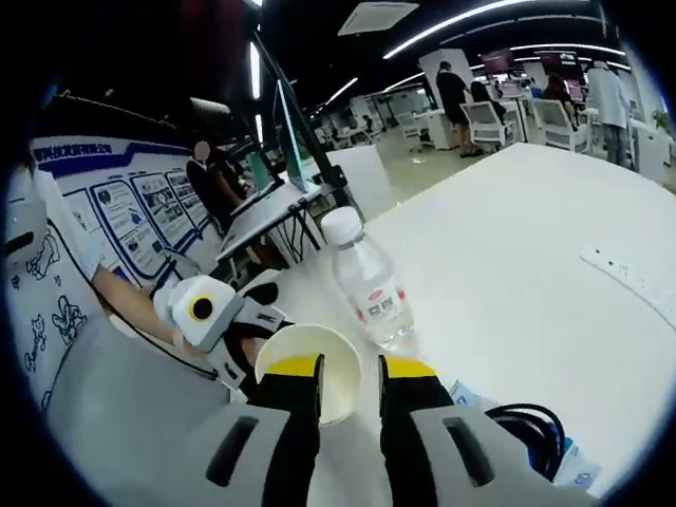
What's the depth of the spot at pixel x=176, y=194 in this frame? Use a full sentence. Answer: From where the picture was taken, the spot at pixel x=176, y=194 is about 8.0 feet away.
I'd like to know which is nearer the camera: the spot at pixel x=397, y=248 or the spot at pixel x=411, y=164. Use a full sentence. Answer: Between the spot at pixel x=397, y=248 and the spot at pixel x=411, y=164, the one that comes first in depth is the spot at pixel x=397, y=248.
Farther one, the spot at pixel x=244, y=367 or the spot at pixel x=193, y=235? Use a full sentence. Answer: Given the spot at pixel x=244, y=367 and the spot at pixel x=193, y=235, the farther one from the lens is the spot at pixel x=193, y=235.
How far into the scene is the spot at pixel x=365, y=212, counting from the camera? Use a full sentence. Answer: From the viewpoint of this photo, the spot at pixel x=365, y=212 is 6.7 feet away.
